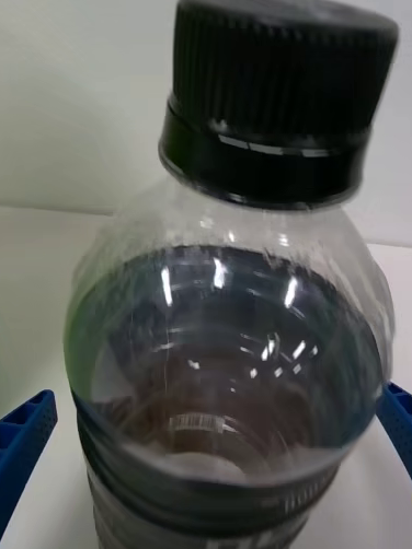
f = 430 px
pixel x=93, y=144 z distance from camera (centimeters) ... 31.8
front-most of pixel x=49, y=68, pixel x=26, y=182 ... pixel x=49, y=68
distance between pixel x=24, y=21 and pixel x=49, y=68 (centimeters) ... 2.9
viewer distance to pixel x=24, y=21 (centimeters) ... 26.6
shallower of pixel x=352, y=203 and pixel x=72, y=68 ... pixel x=72, y=68
measured depth of pixel x=20, y=138 (centimeters) ... 31.7
